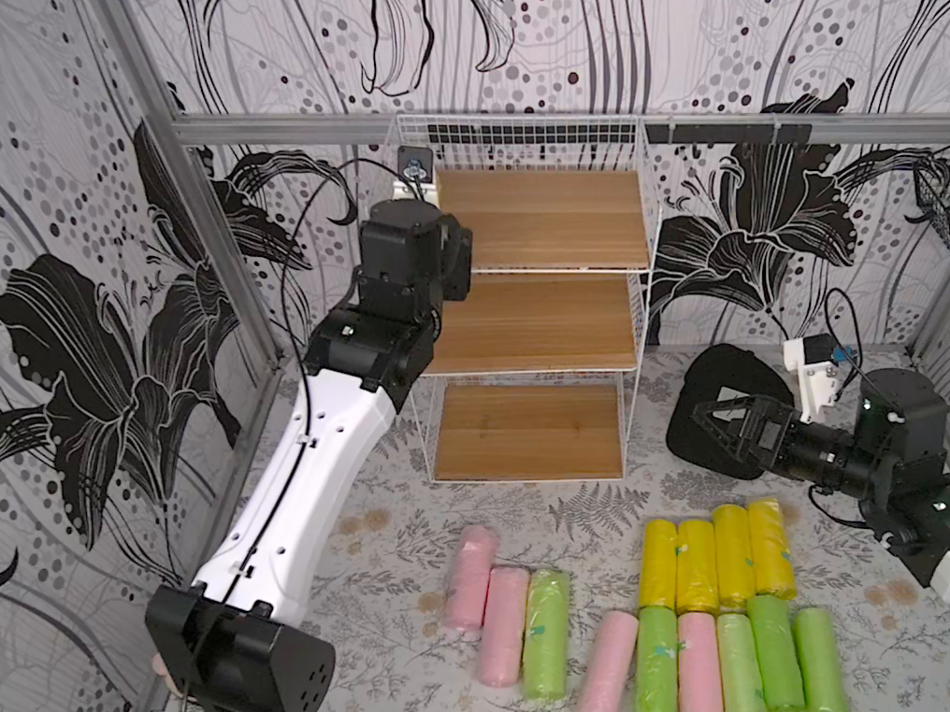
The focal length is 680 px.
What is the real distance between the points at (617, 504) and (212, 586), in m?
0.668
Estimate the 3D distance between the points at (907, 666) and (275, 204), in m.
1.105
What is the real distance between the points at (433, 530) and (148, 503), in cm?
38.1
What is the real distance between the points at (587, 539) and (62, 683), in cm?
65.3
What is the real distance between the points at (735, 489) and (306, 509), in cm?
73.1
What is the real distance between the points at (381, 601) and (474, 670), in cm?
16.8
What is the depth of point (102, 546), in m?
0.831
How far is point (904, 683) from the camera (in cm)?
86.1
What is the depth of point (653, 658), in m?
0.837
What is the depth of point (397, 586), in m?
0.952
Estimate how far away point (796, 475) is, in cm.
66.7
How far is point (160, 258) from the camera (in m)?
0.937
